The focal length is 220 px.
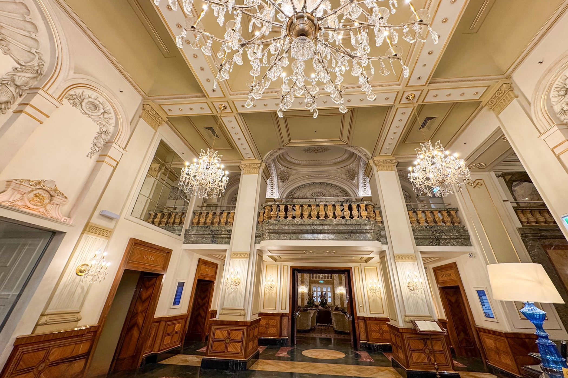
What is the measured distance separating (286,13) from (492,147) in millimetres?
6445

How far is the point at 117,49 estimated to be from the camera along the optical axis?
179 inches

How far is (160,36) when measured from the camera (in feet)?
15.7

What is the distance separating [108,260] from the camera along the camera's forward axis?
14.1 ft

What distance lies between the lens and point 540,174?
399 cm

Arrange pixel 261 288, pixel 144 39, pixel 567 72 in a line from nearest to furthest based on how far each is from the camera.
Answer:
pixel 567 72
pixel 144 39
pixel 261 288

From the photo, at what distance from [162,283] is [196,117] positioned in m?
4.75

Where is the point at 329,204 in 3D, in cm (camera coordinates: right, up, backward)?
(134, -46, -662)

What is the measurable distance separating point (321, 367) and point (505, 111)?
717cm

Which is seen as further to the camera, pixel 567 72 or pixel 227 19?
pixel 227 19

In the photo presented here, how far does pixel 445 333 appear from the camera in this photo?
481cm

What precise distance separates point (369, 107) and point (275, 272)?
6.78 m

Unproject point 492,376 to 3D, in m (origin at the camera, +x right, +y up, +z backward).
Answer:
(4.63, -4.18, -4.93)

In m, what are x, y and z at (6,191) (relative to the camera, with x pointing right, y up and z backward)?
(-3.71, -0.03, -2.97)

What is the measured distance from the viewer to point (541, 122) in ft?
13.2

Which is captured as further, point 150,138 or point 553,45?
point 150,138

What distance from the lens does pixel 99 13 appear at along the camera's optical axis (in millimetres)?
4031

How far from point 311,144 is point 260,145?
5.77 ft

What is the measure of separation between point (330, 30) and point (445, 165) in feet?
12.7

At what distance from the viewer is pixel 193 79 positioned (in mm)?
5520

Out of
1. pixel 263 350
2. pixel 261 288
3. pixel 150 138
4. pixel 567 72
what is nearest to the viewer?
pixel 567 72

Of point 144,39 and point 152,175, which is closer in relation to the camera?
point 144,39

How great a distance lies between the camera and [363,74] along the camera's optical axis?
2.76 meters
